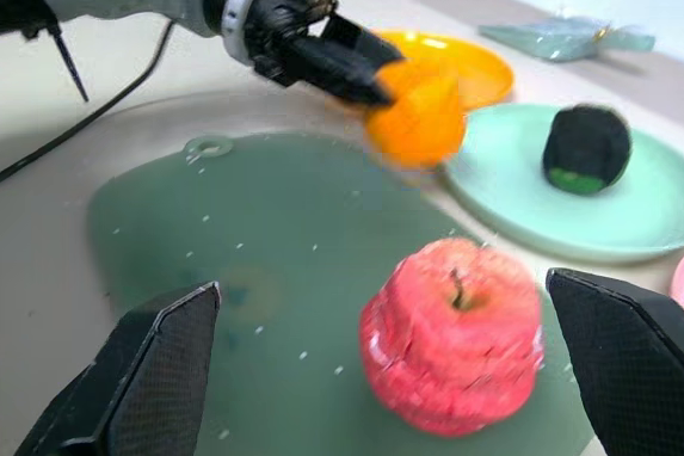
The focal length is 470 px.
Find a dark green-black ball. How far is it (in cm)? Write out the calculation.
Position in the image: (586, 154)
Endpoints: (576, 192), (600, 107)
Size in pixels = √((600 − 576)² + (192 − 107)²) = 88 px
Actual size ≈ 6.0 cm
Distance from the camera = focal length × actual size / size in pixels = 470 × 6.0 / 88 = 32.0 cm
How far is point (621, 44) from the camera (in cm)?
56.3
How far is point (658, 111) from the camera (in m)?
0.467
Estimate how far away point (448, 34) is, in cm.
60.7
